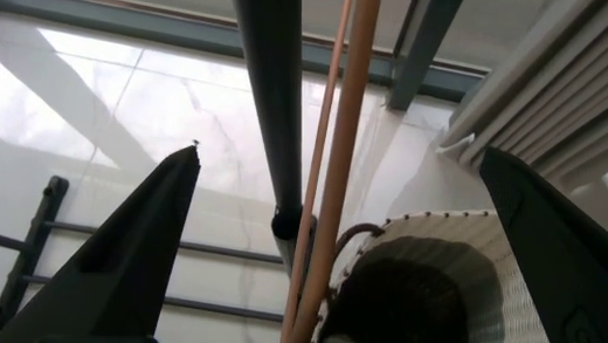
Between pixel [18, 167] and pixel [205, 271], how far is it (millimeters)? 642 mm
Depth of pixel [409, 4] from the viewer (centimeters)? 101.5 cm
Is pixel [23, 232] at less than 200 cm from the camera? yes
